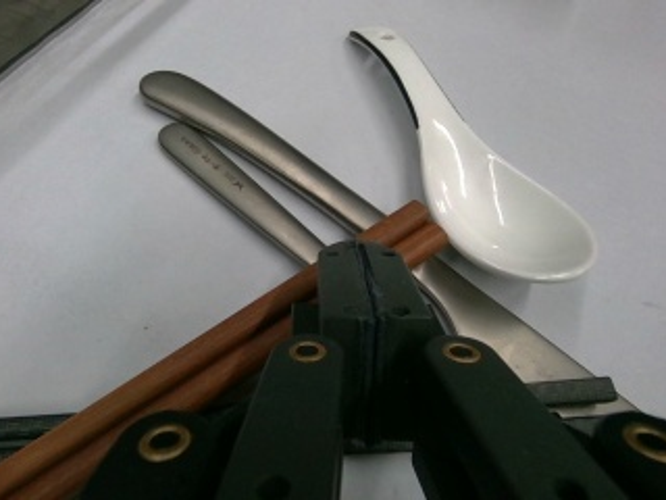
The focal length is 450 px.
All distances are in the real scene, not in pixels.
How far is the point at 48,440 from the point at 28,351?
0.05 metres

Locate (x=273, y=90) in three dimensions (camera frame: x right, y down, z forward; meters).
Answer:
(-0.023, -0.060, 0.169)

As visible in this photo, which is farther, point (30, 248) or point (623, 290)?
point (623, 290)

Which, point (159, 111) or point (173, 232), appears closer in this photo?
point (173, 232)

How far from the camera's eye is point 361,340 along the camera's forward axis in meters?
0.08

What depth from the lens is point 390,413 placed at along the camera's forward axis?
0.256 ft

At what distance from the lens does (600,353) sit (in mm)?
131

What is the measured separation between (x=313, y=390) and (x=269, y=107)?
0.420 ft

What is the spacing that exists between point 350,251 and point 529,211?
6.9 centimetres

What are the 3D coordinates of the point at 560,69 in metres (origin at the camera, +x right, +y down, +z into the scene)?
(0.100, -0.079, 0.200)

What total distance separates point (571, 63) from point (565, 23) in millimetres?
32

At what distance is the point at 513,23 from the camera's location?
8.46 inches

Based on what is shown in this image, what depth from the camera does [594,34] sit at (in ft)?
0.72

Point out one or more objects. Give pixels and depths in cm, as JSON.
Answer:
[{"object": "steel cutlery handles", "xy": [252, 157], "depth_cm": 14.6}]

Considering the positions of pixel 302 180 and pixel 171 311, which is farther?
pixel 302 180

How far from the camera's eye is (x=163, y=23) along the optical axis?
182mm

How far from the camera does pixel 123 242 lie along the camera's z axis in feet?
0.42

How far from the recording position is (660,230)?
159mm
